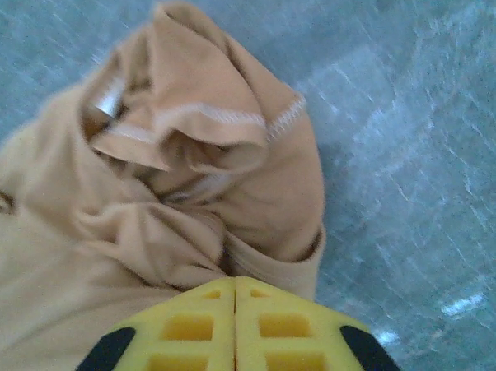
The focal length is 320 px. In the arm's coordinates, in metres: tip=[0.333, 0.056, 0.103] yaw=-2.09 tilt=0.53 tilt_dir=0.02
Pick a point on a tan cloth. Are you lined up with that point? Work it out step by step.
Tan cloth: pixel (163, 178)
Where the gripper would land: (277, 240)
Offset right in the picture ≈ -0.059 m
Offset up in the picture ≈ 0.031 m
Picture right, in the arm's axes = (cos(yaw), sin(yaw)) = (cos(-2.09), sin(-2.09)) = (-0.496, -0.868)
Picture up, in the arm's axes = (-sin(yaw), cos(yaw)) = (0.868, -0.496)
Move = offset right · picture right + offset up · picture up = -0.059 · (-0.496, -0.868) + 0.031 · (0.868, -0.496) = (0.056, 0.036) m
New position = tip + move = (0.333, 0.056) + (0.056, 0.036) = (0.389, 0.092) m
Distance to move = √(0.056² + 0.036²) = 0.067 m
Lined up (within 0.02 m)? 0.067 ≥ 0.02, so no
